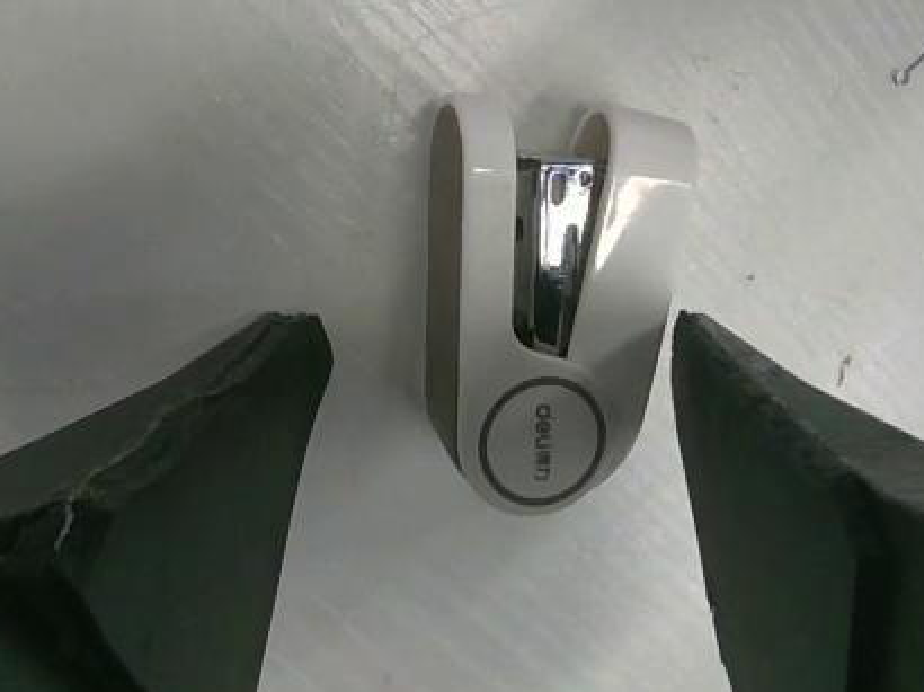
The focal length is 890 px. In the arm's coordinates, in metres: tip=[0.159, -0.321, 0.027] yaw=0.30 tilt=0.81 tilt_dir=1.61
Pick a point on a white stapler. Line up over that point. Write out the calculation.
White stapler: at (544, 330)
Where the gripper would land: (488, 332)
Offset right in the image ≈ 0.007 m
Offset up in the image ≈ 0.002 m
Image right, in the arm's axes = (cos(yaw), sin(yaw)) = (cos(0.30), sin(0.30)) = (0.955, 0.296)
Image up, in the arm's axes = (-sin(yaw), cos(yaw)) = (-0.296, 0.955)
Move = offset right × image right + offset up × image up = 0.007 × (0.955, 0.296) + 0.002 × (-0.296, 0.955) = (0.006, 0.004) m
Target = tip + move = (0.159, -0.321) + (0.006, 0.004) = (0.165, -0.317) m
Distance to move = √(0.006² + 0.004²) = 0.007 m
Lined up before moving (within 0.02 m)? 0.007 < 0.02, so yes
